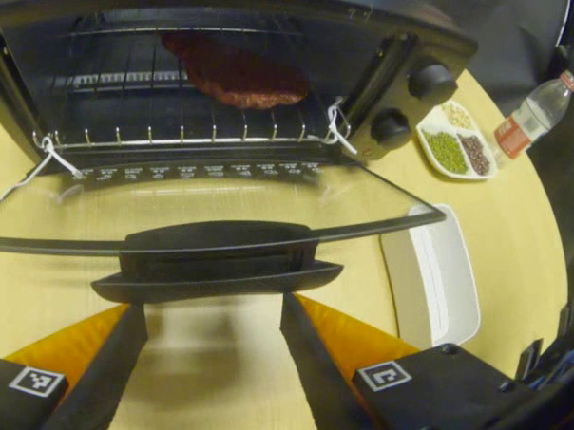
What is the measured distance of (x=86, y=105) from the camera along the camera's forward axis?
200mm

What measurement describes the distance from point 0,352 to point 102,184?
0.19m

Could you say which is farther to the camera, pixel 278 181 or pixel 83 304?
pixel 278 181

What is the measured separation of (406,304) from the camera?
243 millimetres

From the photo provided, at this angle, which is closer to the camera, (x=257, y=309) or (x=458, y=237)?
(x=257, y=309)

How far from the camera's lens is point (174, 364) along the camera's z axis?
18.4 cm

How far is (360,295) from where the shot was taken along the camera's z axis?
0.25m

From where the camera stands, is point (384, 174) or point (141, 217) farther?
point (384, 174)

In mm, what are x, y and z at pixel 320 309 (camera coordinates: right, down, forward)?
(19, 53, 144)

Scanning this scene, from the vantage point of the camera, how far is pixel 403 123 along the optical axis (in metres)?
0.23

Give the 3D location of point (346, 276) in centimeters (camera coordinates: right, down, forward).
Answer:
(5.2, 6.0, 25.3)

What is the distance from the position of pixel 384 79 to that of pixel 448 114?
9.92 inches

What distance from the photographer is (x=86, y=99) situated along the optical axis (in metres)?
0.20

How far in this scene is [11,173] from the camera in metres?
0.19

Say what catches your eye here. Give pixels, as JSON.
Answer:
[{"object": "food", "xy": [235, 75]}]

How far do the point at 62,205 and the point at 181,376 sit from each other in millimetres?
180

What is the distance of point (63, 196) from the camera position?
199mm

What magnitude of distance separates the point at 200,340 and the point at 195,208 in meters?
0.12
